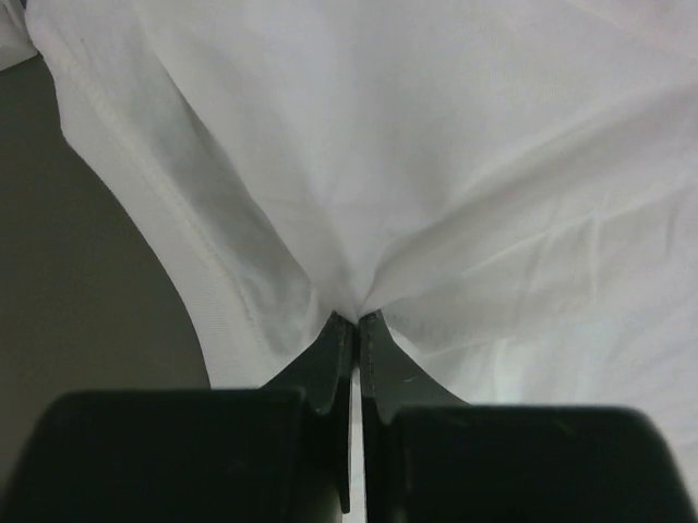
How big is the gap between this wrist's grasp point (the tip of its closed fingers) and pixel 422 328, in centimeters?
2.4

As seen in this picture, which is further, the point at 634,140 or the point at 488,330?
the point at 488,330

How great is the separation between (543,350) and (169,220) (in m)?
0.140

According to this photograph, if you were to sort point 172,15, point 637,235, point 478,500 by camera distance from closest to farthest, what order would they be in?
point 478,500
point 172,15
point 637,235

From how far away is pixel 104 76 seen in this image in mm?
121

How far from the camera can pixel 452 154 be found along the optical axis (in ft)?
0.428

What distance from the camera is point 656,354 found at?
0.510 ft

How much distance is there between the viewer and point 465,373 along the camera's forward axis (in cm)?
15.9

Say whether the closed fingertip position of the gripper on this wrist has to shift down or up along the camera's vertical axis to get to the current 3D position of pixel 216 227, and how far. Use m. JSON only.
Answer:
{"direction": "up", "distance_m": 0.031}

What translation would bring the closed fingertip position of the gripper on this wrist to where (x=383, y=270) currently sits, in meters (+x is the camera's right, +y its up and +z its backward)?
(0.009, 0.016, 0.006)

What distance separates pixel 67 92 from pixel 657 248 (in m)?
0.195

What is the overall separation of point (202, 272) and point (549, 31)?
13.2 cm

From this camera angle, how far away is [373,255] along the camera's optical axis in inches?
5.53

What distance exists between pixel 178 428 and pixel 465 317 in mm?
131

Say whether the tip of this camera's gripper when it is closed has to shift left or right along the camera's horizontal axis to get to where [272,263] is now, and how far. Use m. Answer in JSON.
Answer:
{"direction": "left", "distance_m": 0.029}

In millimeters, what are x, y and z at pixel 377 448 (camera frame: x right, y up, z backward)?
(3, -22, -50)

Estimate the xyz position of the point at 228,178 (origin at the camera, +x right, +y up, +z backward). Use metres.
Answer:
(-0.041, 0.027, -0.137)

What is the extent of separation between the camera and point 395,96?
12.7 centimetres

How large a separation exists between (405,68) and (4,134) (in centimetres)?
13.4

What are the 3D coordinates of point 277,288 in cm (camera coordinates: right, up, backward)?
(-2.7, -0.9, -15.0)

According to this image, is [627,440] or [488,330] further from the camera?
[488,330]

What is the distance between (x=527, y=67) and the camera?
12.3cm

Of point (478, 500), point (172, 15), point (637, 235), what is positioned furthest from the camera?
point (637, 235)

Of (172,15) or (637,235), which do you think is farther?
(637,235)

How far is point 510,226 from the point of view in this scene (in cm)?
14.0

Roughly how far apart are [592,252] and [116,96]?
15.7cm

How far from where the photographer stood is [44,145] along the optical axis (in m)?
0.142
